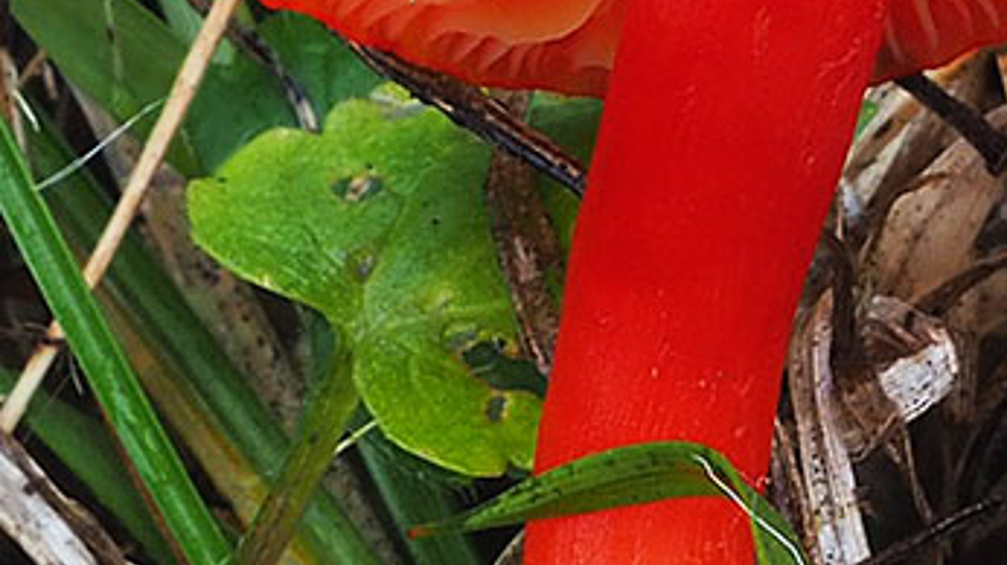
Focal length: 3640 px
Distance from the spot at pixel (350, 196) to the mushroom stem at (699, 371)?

2.1 cm

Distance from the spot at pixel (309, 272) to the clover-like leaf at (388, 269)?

0.3 cm

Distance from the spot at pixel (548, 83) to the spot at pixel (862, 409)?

1.8 cm

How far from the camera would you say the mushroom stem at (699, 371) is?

13.1 cm

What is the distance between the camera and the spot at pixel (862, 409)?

14.2 cm

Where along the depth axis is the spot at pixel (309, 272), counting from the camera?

14.1 cm

